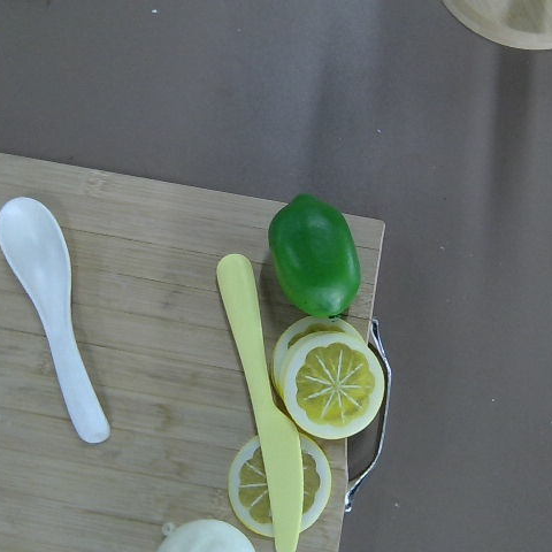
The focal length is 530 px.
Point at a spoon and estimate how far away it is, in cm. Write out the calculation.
Position in the image: (29, 232)
Endpoints: (15, 199), (109, 434)
Span in the image = sqrt((109 - 15)^2 + (434 - 199)^2) = 253 px
True span ≈ 15.1 cm
Distance = focal length * true span / span in the image = 530 * 15.1 / 253 = 31.6 cm
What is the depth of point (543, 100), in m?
0.376
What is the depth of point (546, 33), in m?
0.376
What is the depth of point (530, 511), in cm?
32.3
